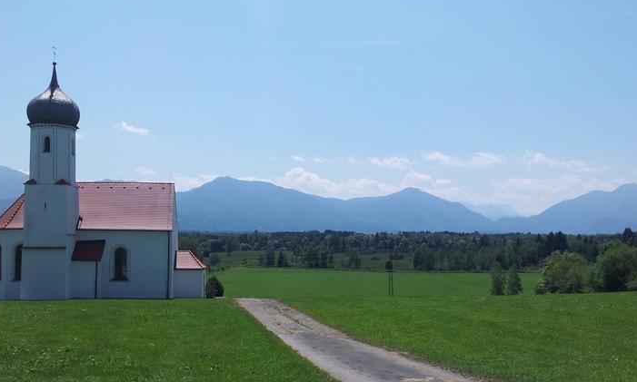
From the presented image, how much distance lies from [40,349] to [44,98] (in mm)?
28822

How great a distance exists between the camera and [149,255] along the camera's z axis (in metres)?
45.0

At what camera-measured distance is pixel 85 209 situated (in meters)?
45.8

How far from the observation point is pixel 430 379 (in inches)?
643

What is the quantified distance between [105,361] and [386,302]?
22.0 meters

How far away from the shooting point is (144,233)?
4493 cm

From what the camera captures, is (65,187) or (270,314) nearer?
(270,314)

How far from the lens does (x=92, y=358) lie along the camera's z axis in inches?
692

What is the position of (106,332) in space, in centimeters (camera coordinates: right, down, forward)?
(-832, 557, 2368)

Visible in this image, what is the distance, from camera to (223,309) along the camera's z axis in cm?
3346

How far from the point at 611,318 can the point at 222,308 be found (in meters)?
20.1

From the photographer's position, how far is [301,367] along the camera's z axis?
55.3 ft

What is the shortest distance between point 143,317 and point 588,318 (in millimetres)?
20960

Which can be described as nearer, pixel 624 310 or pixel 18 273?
pixel 624 310

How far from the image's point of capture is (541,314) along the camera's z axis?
3013cm

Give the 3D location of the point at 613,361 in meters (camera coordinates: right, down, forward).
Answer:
(9.13, 5.28, 18.79)

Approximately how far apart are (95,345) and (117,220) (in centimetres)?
2621

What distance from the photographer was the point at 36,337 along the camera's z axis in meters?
21.6

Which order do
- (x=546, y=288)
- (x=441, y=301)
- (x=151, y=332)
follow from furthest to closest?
1. (x=546, y=288)
2. (x=441, y=301)
3. (x=151, y=332)

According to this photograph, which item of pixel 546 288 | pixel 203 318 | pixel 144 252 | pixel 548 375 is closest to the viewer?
pixel 548 375

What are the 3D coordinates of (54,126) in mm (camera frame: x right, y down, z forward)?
(-18846, -4611, 43116)

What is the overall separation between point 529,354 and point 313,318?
13.6 metres

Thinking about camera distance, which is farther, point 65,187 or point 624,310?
point 65,187
